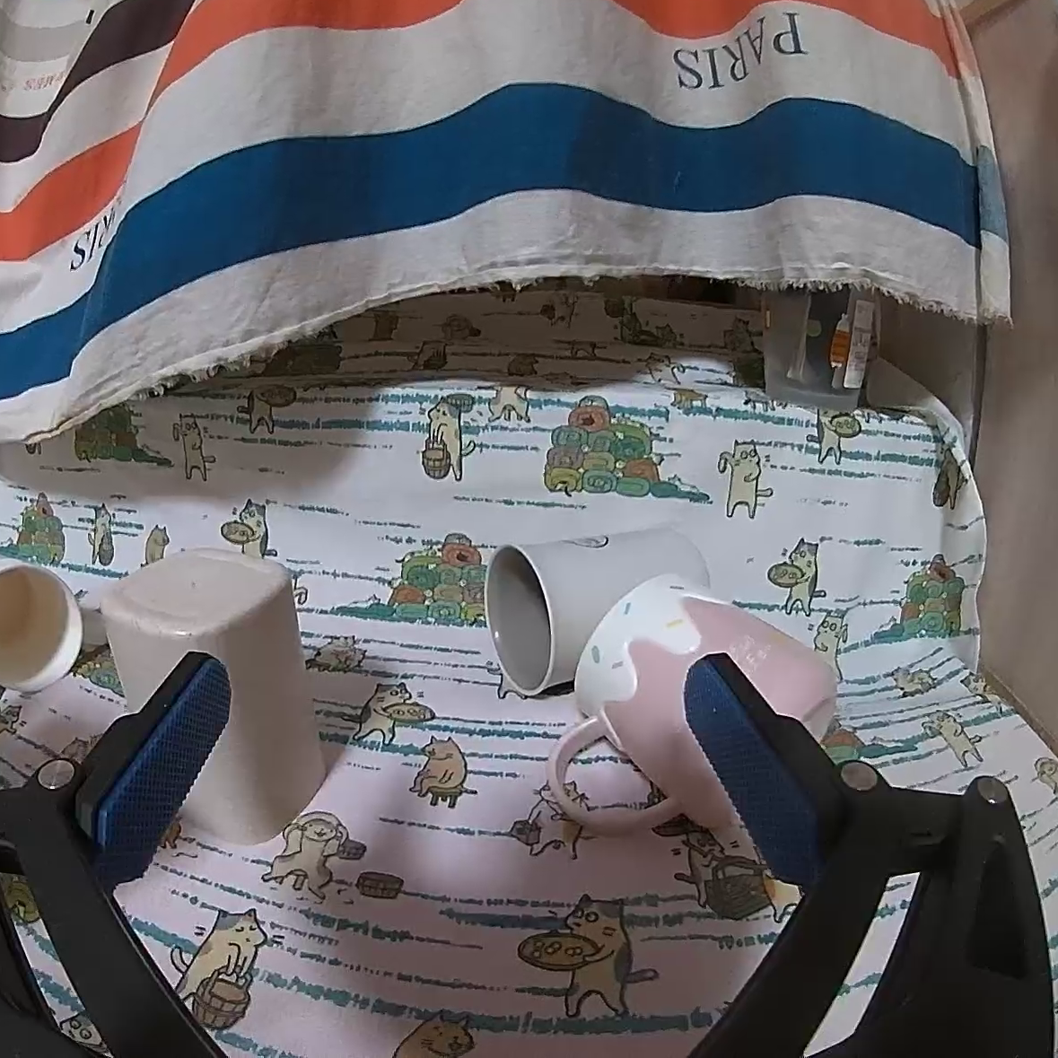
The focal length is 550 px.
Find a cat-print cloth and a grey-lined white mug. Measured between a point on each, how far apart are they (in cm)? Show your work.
Cat-print cloth: pixel (459, 897), depth ≈ 16.1 cm
Grey-lined white mug: pixel (585, 610), depth ≈ 25.6 cm
Gap in the image plane ≈ 10.9 cm
Depth gap = 25.6 - 16.1 = 9.5 cm
Distance = √(gap in the image plane² + depth gap²) = √(10.9² + 9.5²) = 14.5 cm
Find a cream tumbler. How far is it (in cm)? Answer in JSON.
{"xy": [257, 707], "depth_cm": 17.5}
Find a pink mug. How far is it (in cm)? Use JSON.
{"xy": [656, 712], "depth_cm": 18.9}
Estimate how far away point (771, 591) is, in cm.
32.9
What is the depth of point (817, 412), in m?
0.311
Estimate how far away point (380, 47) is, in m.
0.250
